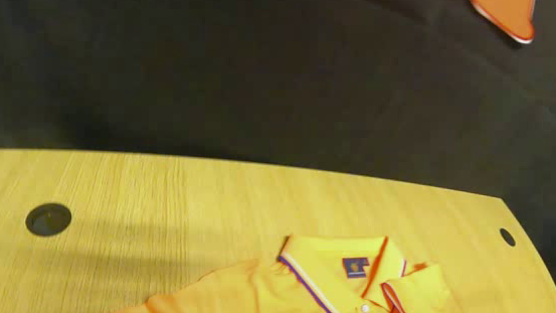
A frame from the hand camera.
how far is point (415, 34) from point (374, 2) in real life
In cm, please. Return JSON.
Answer: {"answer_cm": 8.1}
Camera-to-point (344, 115) range (cm)? Return JSON.
Answer: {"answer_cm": 46.3}
What depth would a depth sensor at the camera report for point (415, 34) (cm)? Return JSON.
Answer: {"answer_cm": 38.2}
